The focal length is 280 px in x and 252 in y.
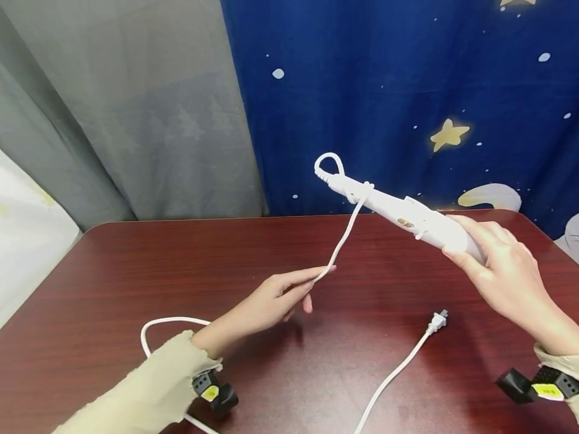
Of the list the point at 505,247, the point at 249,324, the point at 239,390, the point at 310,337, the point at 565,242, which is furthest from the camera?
the point at 565,242

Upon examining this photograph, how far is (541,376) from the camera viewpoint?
0.810 ft

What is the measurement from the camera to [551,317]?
24.3 cm

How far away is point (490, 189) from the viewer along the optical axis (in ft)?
2.00

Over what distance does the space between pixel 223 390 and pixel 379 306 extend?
0.860 ft

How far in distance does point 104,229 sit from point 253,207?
0.33 m

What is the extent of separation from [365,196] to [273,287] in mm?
164

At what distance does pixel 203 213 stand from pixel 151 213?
119mm

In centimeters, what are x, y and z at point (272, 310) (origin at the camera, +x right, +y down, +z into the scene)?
(-1.9, 12.3, 34.0)

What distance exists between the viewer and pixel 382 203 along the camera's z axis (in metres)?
0.33

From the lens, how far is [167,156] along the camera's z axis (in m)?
0.58

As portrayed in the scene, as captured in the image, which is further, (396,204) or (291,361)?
(291,361)

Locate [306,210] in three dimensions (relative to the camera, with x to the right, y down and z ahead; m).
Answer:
(0.041, -0.018, 0.658)

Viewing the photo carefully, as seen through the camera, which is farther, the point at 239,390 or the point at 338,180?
the point at 239,390

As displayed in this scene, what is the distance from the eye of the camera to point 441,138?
0.53 m

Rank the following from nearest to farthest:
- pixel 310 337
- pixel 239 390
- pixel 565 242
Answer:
pixel 239 390 < pixel 310 337 < pixel 565 242

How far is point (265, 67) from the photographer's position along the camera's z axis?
45.3 cm

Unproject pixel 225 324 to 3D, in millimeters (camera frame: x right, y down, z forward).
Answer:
(-69, 131, 320)

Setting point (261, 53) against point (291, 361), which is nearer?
point (291, 361)

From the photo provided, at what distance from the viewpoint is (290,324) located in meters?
0.45

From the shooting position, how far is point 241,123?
1.674 ft

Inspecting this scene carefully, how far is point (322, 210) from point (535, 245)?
0.45 meters

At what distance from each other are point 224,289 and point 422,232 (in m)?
0.34
